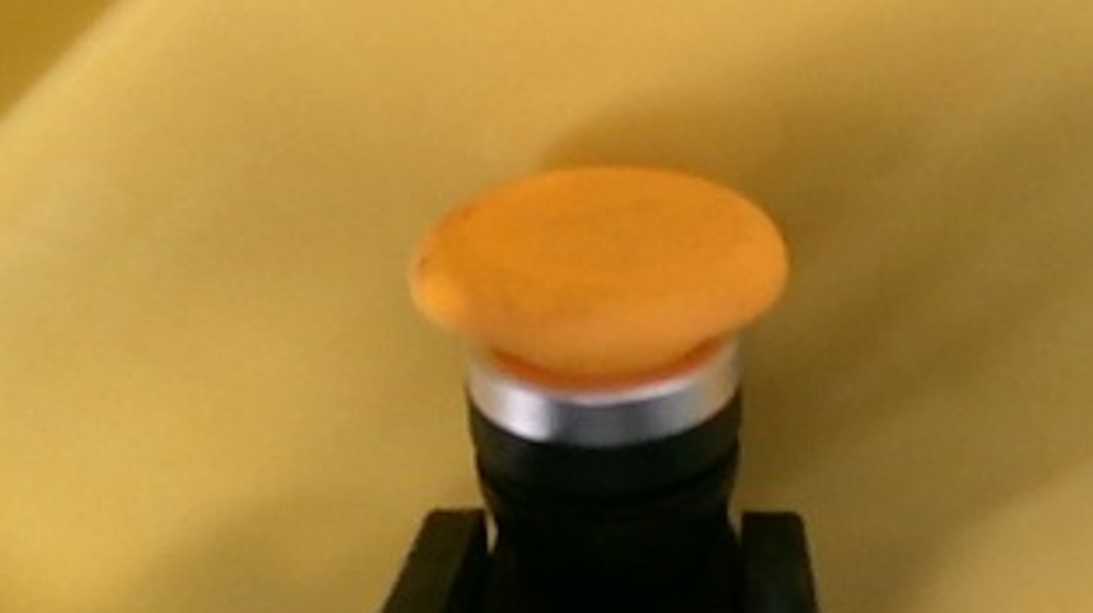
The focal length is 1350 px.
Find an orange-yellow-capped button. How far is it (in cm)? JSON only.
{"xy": [596, 276], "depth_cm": 13.2}
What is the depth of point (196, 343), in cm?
16.9
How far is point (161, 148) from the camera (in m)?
0.161
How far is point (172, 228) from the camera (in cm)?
16.4
